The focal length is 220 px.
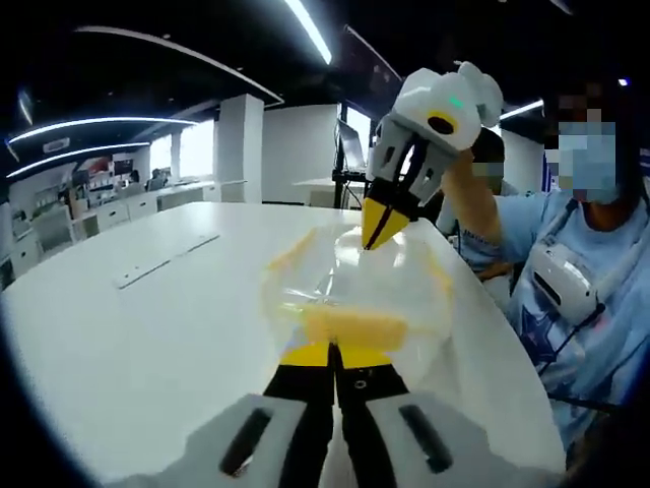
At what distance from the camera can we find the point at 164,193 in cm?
219.0

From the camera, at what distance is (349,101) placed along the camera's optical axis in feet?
2.682

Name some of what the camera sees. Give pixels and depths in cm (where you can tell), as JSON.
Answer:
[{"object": "white table", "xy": [132, 346]}, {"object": "clear storage box", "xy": [350, 290]}, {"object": "flat metal strip", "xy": [163, 262], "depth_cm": 32.3}, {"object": "light blue shirt", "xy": [622, 266]}]

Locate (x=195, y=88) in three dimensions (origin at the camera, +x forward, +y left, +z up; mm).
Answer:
(2715, 2617, 2982)

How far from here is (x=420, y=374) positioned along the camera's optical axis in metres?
0.151

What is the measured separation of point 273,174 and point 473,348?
522.1 centimetres

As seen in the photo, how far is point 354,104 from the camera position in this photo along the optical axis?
33.59 inches

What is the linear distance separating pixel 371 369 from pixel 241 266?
0.311m

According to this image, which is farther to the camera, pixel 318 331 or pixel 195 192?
pixel 195 192

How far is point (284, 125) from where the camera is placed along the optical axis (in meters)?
4.498

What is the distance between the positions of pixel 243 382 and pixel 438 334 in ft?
0.650

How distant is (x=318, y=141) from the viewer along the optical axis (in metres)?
4.499

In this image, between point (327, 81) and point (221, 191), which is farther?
point (221, 191)

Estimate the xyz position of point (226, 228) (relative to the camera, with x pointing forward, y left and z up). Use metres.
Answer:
(0.554, 0.291, 0.041)

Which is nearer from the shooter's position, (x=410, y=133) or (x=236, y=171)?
(x=410, y=133)

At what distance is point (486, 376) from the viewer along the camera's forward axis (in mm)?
130

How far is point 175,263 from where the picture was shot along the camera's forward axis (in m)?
0.328

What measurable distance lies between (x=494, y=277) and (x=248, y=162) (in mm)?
4471
